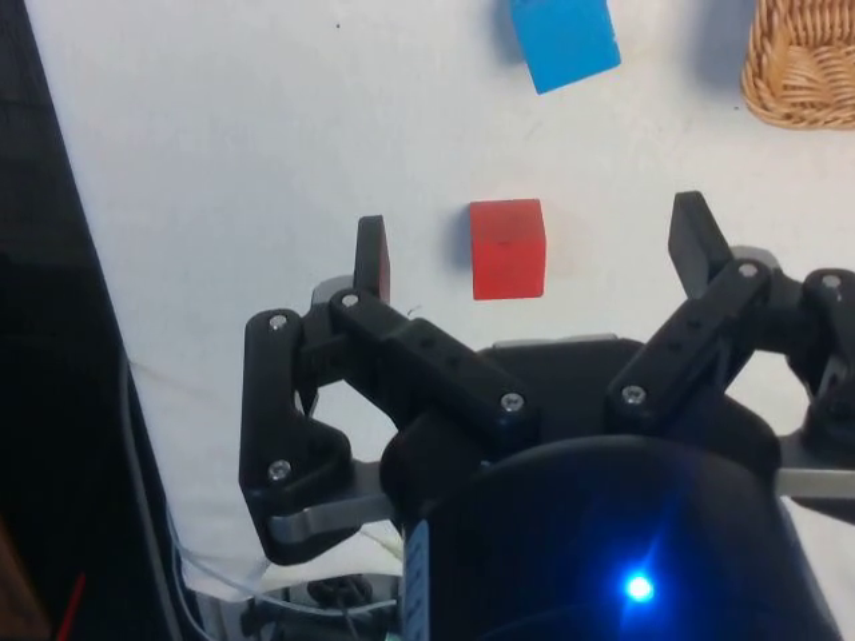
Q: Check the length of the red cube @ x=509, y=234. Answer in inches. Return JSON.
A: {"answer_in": 2.7}
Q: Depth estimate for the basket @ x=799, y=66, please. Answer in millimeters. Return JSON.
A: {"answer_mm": 456}
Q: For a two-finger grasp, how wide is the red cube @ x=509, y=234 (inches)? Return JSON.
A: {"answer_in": 1.9}
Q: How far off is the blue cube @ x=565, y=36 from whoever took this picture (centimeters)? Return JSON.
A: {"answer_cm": 44.0}
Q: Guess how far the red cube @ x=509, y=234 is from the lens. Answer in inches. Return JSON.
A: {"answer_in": 21.2}
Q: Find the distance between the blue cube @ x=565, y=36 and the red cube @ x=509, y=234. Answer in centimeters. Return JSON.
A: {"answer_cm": 13.8}
